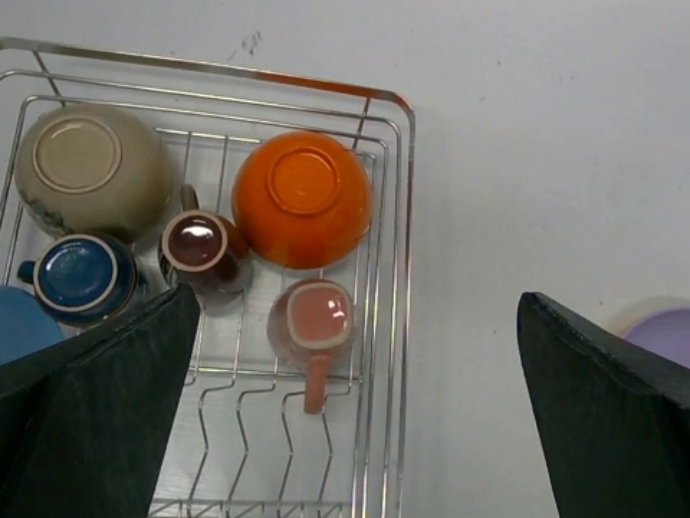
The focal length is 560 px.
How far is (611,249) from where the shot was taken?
54.0 centimetres

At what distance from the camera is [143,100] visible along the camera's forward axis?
50.4 cm

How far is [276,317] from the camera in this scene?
1.315ft

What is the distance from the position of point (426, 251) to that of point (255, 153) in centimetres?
17.7

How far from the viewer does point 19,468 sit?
0.082 m

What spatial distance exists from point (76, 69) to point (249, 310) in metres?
0.263

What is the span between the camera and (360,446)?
47.7 centimetres

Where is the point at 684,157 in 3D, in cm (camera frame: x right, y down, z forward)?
(36.2, -10.8, 57.2)

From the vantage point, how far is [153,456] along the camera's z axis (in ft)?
0.418

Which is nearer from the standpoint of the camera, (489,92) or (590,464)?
(590,464)

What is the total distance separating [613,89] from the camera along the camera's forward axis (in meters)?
0.575

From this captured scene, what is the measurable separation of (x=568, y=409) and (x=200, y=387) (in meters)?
0.400

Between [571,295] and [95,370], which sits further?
[571,295]

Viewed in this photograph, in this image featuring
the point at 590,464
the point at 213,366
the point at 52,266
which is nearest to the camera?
the point at 590,464

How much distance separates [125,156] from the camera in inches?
16.25

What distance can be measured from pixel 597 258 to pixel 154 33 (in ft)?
1.545

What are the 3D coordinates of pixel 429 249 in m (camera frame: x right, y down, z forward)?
(0.078, -0.009, 0.516)
